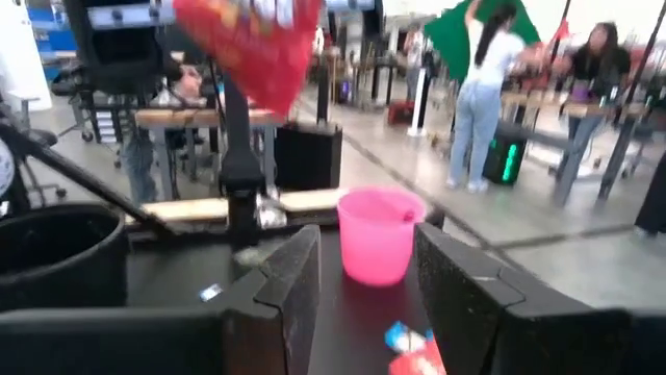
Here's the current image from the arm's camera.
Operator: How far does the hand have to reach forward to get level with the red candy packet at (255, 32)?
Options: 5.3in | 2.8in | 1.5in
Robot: 1.5in
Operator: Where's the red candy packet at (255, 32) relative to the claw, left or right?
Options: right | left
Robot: left
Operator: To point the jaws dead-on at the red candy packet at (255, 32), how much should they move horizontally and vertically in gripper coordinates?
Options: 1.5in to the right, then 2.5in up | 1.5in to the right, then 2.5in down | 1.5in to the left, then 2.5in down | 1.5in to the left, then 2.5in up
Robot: 1.5in to the left, then 2.5in up
